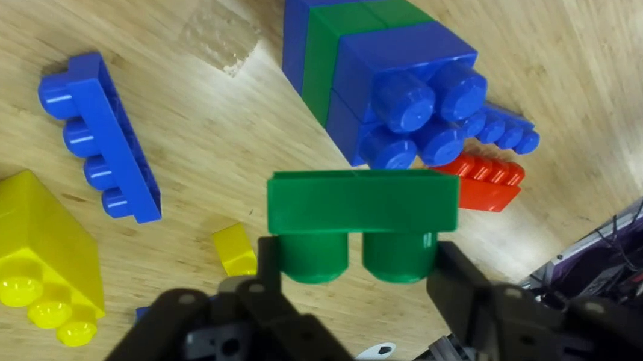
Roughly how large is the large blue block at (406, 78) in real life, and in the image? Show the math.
Physical size ≈ 7.1 cm
Opposite edges: (334, 90), (472, 68)
Apparent size = √((472 - 334)² + (90 - 68)²) = 140 px
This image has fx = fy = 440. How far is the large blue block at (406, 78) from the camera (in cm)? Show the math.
Distance from the camera = focal length × physical size / apparent size = 440 × 7.1 / 140 = 22.3 cm
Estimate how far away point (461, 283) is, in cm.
14.0
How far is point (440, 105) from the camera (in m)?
0.223
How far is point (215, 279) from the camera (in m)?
0.478
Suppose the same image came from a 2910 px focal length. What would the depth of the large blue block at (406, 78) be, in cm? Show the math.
Distance from the camera = focal length × physical size / apparent size = 2910 × 7.1 / 140 = 147.6 cm
